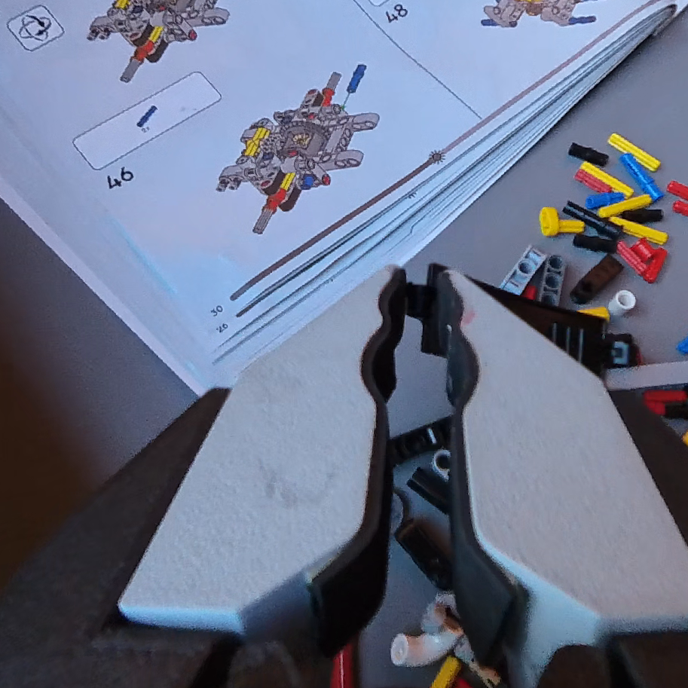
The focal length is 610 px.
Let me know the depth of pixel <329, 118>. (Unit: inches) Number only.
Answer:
9.4
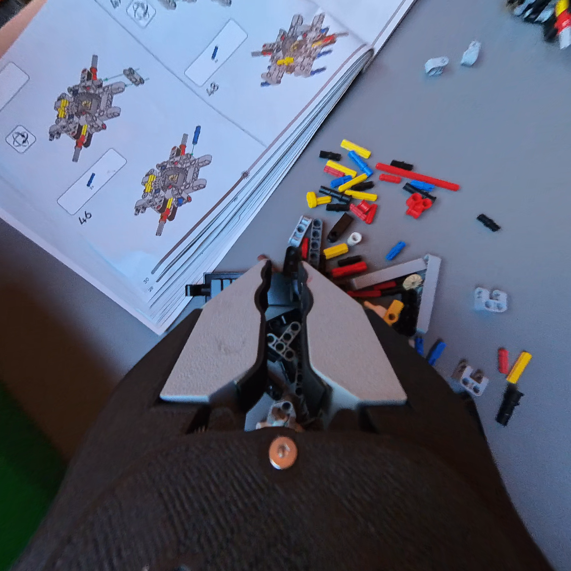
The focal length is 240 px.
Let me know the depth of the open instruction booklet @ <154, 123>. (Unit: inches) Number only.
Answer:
7.0
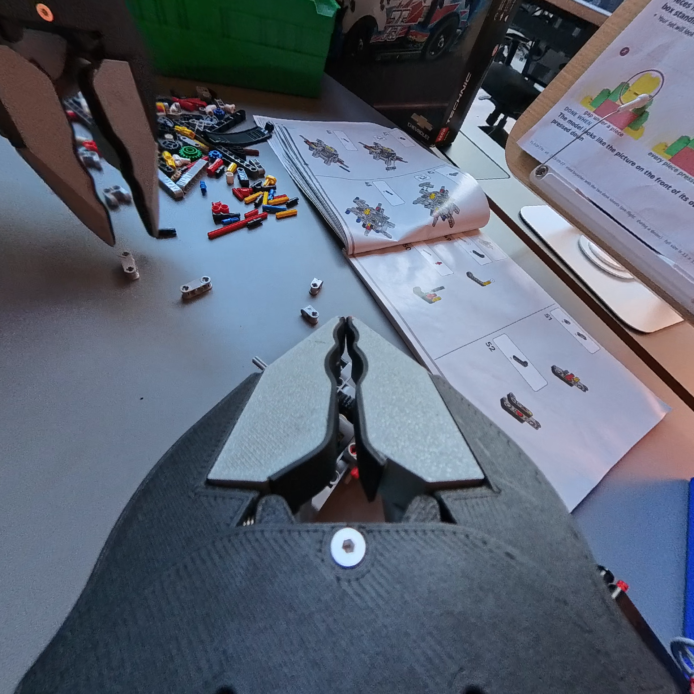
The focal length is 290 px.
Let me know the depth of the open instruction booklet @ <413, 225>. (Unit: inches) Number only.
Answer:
12.0
